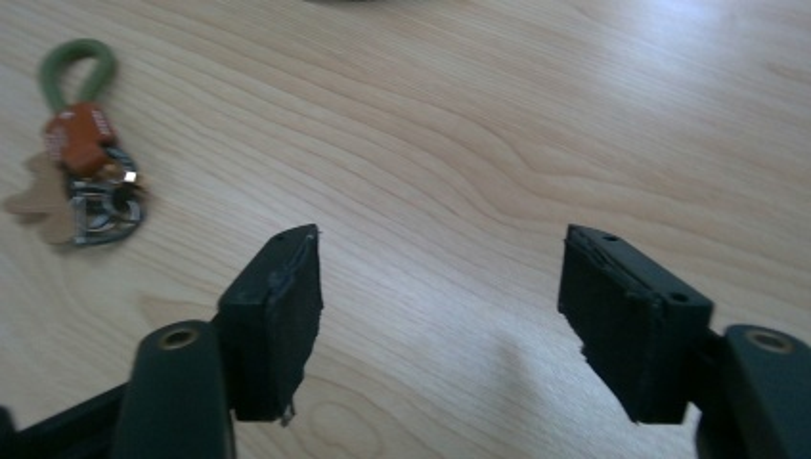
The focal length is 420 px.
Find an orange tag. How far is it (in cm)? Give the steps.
Position in the image: (79, 132)
Edges: (57, 160), (106, 118)
Span in the image = √((106 − 57)² + (160 − 118)²) = 65 px
Real span ≈ 2.6 cm
Depth = focal length × real span ÷ span in the image = 420 × 2.6 ÷ 65 = 16.8 cm
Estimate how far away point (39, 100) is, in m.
0.207
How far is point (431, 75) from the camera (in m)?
0.200
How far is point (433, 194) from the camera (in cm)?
16.8
